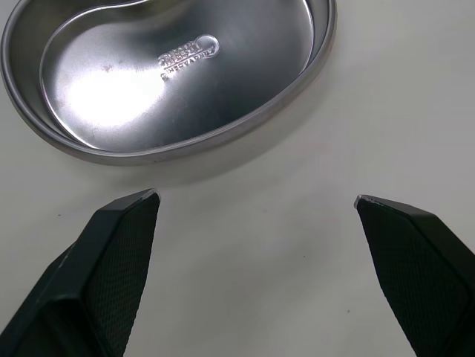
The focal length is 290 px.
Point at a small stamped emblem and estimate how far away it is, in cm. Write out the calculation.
Position in the image: (205, 47)
Edge pixels: (161, 67), (217, 41)
Size in the image = sqrt((217 - 161)^2 + (67 - 41)^2) = 62 px
Physical size: about 3.7 cm
Depth = focal length * physical size / size in the image = 290 * 3.7 / 62 = 17.3 cm
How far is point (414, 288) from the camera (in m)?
0.071
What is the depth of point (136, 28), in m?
0.167
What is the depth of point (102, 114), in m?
0.158
